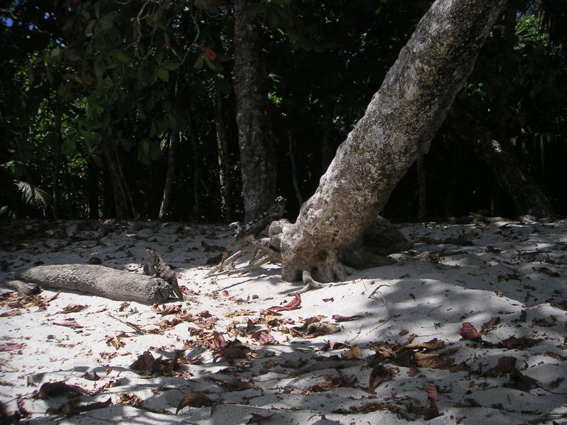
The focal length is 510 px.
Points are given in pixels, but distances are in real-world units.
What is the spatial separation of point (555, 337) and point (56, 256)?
5.15 meters

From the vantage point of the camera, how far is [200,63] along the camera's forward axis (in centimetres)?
436

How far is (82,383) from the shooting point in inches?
105

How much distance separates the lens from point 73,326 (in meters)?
3.61

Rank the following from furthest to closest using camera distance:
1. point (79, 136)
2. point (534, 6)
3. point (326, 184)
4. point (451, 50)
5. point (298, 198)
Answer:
point (298, 198) → point (534, 6) → point (79, 136) → point (326, 184) → point (451, 50)

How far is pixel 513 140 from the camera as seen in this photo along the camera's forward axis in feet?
29.1

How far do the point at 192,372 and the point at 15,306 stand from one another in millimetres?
2035

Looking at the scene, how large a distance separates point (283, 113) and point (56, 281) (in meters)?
4.84

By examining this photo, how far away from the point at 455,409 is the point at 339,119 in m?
8.24

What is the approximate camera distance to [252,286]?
15.4 ft

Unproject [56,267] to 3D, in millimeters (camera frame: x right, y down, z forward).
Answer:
(-2061, 499, 4602)

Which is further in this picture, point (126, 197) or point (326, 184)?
point (126, 197)

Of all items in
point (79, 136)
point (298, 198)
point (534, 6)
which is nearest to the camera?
point (79, 136)

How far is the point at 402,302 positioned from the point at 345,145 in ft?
4.13

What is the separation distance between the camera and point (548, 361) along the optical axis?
255 centimetres

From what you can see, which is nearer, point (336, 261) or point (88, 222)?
point (336, 261)

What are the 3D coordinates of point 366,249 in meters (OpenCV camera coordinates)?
(0.75, 0.34, 4.63)

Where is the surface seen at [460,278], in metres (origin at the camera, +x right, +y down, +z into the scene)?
(1.36, 0.51, 3.88)

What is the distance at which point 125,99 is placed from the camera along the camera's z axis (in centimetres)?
521

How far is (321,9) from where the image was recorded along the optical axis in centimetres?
776

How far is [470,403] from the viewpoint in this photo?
87.7 inches

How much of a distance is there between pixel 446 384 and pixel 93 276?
3150 mm

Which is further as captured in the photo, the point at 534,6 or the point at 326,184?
the point at 534,6
